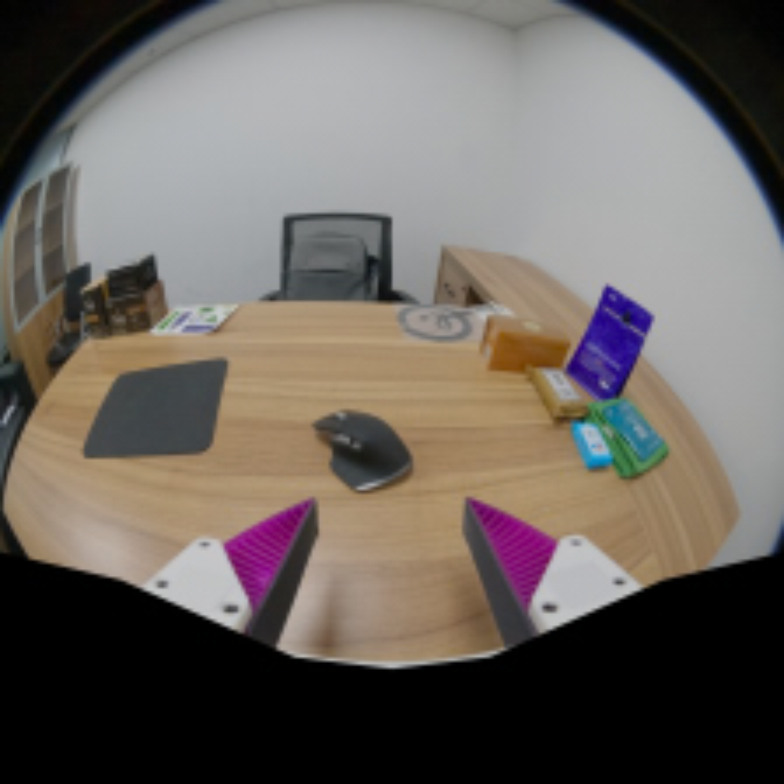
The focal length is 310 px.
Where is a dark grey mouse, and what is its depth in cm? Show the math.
Position in the image: (365, 453)
Endpoints: (346, 410), (383, 486)
Apparent size = sqrt((383 - 346)^2 + (486 - 410)^2) = 85 px
Actual size: about 9.4 cm
Depth = focal length * actual size / apparent size = 310 * 9.4 / 85 = 34.3 cm
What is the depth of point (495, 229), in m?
1.58
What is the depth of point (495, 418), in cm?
42.2
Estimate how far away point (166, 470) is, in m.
0.29
